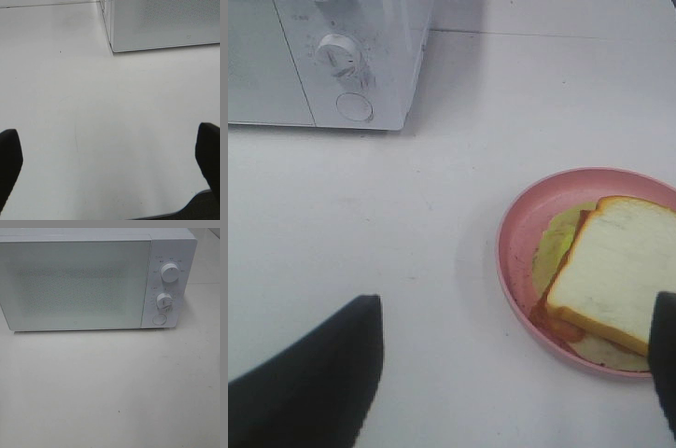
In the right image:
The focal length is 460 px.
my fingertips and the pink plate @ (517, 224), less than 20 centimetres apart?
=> no
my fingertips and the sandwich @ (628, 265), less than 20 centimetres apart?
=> no
